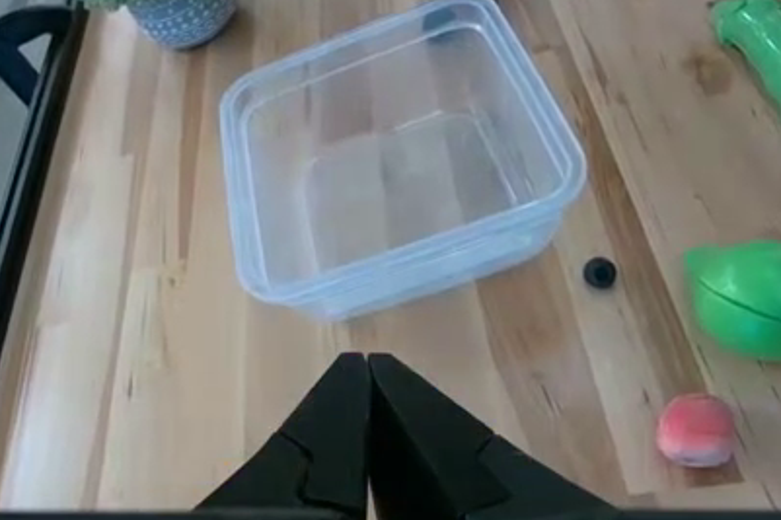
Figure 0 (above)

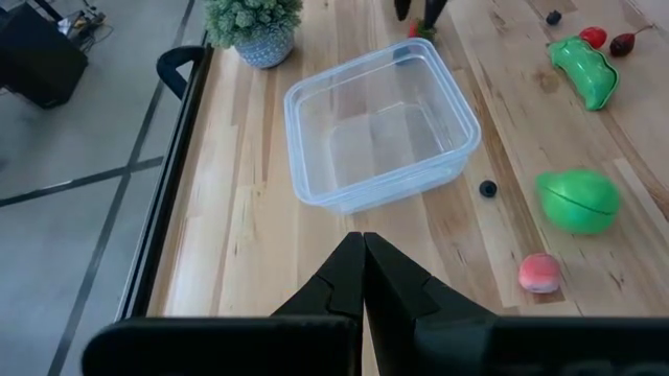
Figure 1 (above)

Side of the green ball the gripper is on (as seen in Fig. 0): left
